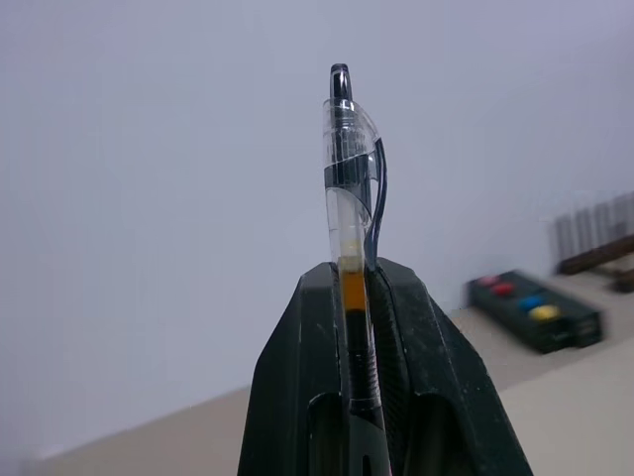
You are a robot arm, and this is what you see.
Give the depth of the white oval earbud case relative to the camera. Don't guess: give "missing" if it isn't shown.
missing
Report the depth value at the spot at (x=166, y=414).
53.6 centimetres.
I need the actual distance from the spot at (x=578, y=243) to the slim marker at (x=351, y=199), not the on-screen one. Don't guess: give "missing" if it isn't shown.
74.7 centimetres.
